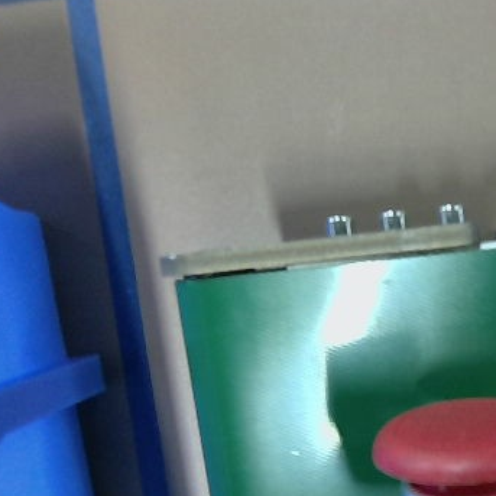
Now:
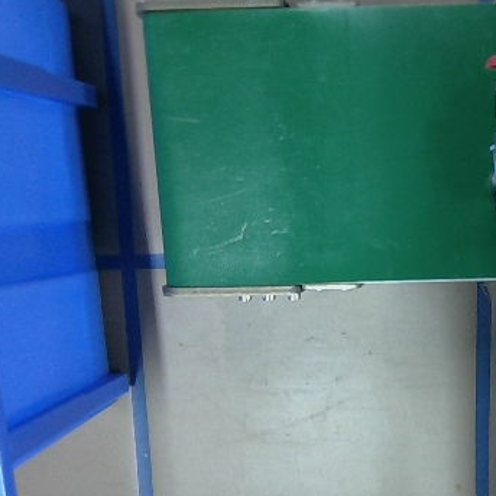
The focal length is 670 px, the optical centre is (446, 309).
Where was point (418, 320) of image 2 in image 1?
out of view
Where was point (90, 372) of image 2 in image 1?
out of view
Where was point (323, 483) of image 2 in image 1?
out of view
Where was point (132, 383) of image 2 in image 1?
out of view
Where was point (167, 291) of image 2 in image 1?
out of view
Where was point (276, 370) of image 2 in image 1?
out of view
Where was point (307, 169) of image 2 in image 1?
out of view
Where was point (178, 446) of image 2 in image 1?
out of view
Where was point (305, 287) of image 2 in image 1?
out of view
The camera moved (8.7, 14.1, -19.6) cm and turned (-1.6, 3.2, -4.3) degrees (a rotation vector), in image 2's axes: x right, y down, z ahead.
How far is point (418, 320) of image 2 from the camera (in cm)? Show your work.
Match in image 1: out of view, so can't triangulate
Depth by eye ≈ 46.0 cm
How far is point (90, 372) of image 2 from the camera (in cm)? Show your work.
Match in image 1: out of view, so can't triangulate
Depth by eye ≈ 43.8 cm
